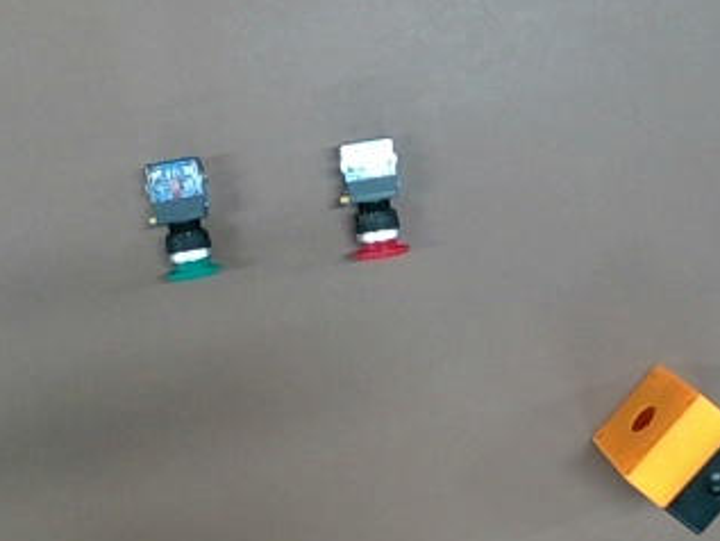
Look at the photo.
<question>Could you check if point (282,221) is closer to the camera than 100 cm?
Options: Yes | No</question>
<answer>Yes</answer>
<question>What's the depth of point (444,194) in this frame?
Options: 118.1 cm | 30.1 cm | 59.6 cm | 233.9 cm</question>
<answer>59.6 cm</answer>
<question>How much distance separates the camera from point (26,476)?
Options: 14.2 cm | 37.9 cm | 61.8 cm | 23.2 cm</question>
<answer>61.8 cm</answer>
